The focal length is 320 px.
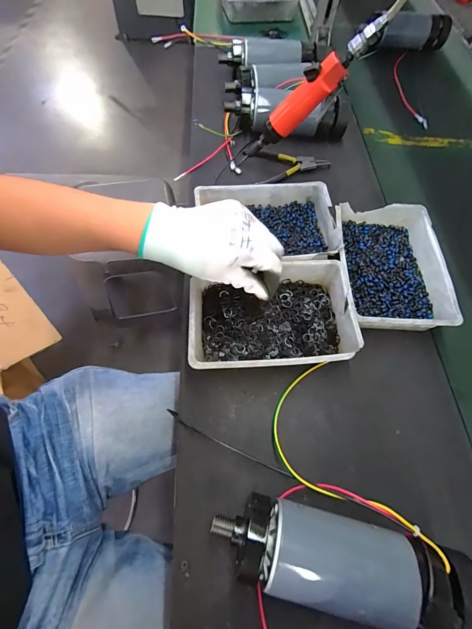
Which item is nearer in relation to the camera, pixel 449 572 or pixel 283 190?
pixel 449 572

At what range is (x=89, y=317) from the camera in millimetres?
1318

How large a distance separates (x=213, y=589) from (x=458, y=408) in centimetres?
35.3

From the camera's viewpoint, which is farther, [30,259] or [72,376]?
[30,259]

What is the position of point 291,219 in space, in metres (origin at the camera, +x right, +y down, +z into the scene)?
(0.092, -0.155, 0.509)

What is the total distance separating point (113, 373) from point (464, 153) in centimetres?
85.0

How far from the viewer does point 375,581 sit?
26.3cm

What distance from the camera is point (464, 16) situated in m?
1.10

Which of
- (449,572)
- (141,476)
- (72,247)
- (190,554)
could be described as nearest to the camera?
(449,572)

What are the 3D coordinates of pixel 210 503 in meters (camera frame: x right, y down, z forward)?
(-0.027, 0.199, 0.340)

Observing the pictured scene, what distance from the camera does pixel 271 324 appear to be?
0.42 meters

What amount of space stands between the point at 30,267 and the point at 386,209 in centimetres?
127.2

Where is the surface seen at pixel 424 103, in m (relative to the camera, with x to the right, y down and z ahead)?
(0.466, -0.520, 0.756)

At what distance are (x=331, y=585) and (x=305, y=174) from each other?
0.58 m

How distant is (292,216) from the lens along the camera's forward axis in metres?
0.51

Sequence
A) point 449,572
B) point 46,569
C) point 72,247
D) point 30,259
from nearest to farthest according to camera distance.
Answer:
point 449,572 → point 72,247 → point 46,569 → point 30,259

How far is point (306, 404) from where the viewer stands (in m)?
0.40

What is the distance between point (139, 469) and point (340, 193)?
1.911 ft

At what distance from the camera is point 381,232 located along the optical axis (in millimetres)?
506

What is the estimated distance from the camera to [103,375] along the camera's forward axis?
57.0 cm

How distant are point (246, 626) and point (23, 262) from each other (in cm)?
132.1

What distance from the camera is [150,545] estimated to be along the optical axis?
494 millimetres

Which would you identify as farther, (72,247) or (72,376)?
(72,376)
